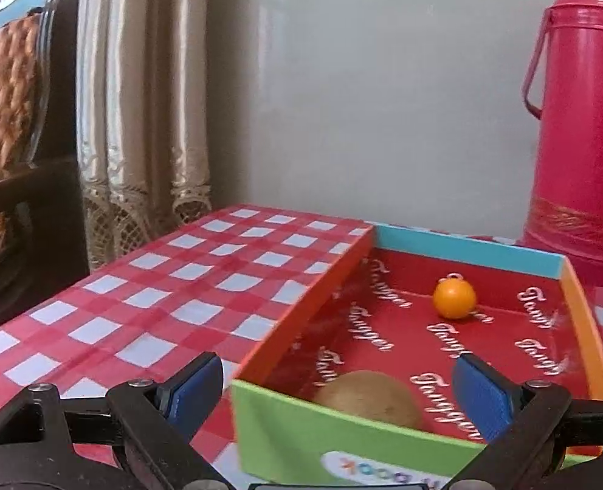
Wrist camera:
Guess how far the point at (372, 123) is from the lens. -> About 0.598 metres
What is the distance between the camera and the point at (324, 135)? -> About 0.631 metres
I want to know how far the point at (138, 292) is from the camera. -> About 0.383 metres
what depth is the point at (492, 79) at -> About 0.514 metres
Give the depth of the point at (89, 338) relative to the camera. -> About 0.306 metres
Using depth, how far is the point at (492, 79) from the point at (217, 107)? -> About 0.412 metres
How far away does the point at (395, 190) sit from the point where this was shot? -> About 0.610 metres
How far off is the point at (217, 107) from whoever took this picture? -> About 0.686 metres
